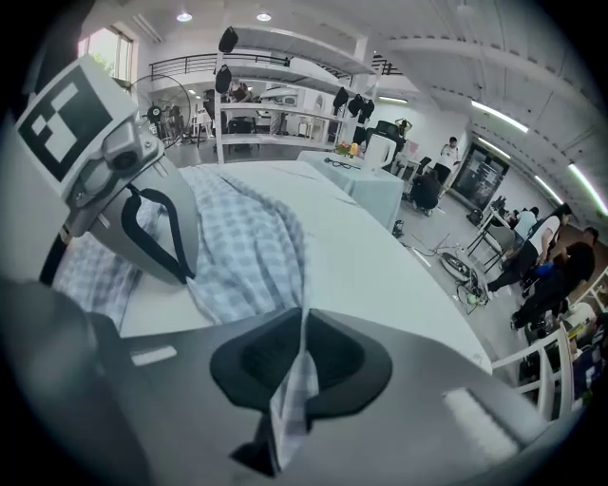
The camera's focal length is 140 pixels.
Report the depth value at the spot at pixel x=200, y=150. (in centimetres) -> I'd say 215.7 centimetres.
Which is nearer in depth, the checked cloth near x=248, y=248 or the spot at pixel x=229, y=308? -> Closer: the spot at pixel x=229, y=308
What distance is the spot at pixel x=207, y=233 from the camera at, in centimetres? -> It's 16.5 centimetres away.
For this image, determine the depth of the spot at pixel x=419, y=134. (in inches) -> Looks like 126.4 inches.
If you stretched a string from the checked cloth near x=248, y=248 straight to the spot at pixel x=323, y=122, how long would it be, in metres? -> Roughly 5.062 metres in a straight line.
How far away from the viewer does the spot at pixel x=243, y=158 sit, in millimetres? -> The camera is 2035 millimetres from the spot at pixel x=243, y=158.
